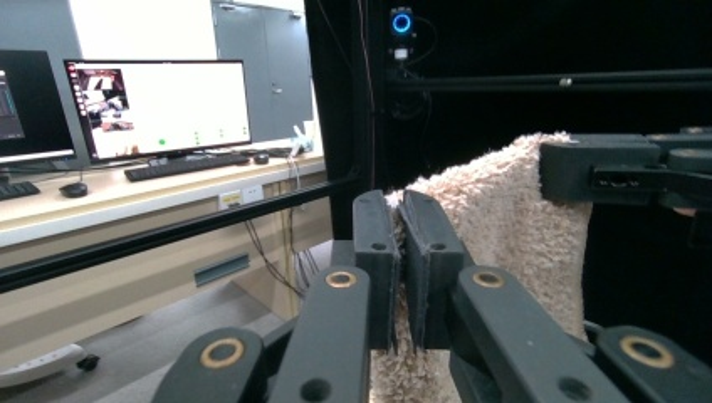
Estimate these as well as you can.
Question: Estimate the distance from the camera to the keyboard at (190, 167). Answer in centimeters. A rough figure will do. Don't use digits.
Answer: One hundred thirty-eight centimetres

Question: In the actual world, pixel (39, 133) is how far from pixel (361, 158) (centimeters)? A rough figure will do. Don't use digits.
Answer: One hundred eleven centimetres

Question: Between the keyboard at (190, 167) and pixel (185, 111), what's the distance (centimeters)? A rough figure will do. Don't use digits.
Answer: Twenty-five centimetres

